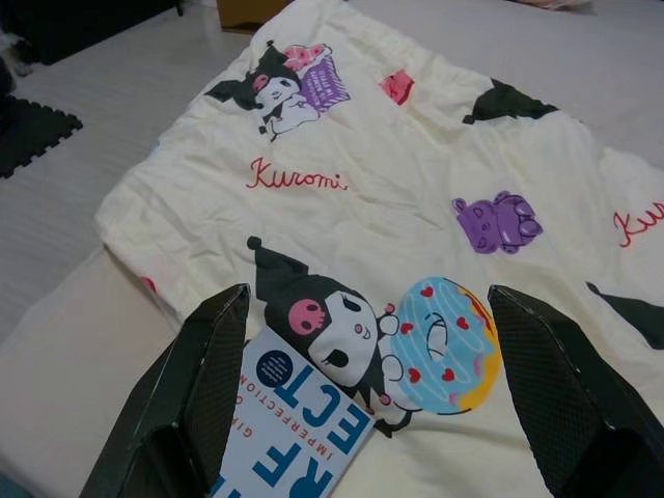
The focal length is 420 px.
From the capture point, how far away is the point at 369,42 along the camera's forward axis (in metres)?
0.733

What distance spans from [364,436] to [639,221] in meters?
0.421

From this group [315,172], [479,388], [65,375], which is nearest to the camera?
[479,388]

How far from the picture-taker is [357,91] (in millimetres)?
660

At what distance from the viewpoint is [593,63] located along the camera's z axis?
2.931 ft

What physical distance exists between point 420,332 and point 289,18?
0.647m

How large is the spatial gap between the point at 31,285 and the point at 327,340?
0.847 metres

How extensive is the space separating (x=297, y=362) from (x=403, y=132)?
0.373 meters

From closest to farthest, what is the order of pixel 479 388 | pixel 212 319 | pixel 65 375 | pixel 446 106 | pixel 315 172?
pixel 212 319 → pixel 479 388 → pixel 65 375 → pixel 315 172 → pixel 446 106

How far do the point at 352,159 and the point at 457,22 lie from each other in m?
0.630

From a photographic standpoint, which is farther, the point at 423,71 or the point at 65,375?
the point at 423,71

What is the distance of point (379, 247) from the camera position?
0.487 meters

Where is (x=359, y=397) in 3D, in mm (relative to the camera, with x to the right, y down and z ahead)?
(24, 137, 401)

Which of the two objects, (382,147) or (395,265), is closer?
(395,265)

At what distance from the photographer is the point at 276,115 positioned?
0.633 m

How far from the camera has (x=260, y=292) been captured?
17.87 inches

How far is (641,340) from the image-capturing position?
1.409 feet

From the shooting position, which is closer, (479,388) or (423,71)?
(479,388)

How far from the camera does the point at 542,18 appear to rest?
1.075 meters

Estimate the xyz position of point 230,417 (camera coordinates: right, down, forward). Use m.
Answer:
(-0.023, 0.036, 0.094)

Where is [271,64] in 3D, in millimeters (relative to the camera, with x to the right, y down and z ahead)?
(-104, -309, 712)

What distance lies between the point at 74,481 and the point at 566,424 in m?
0.447

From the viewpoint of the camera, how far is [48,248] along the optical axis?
1.019 meters
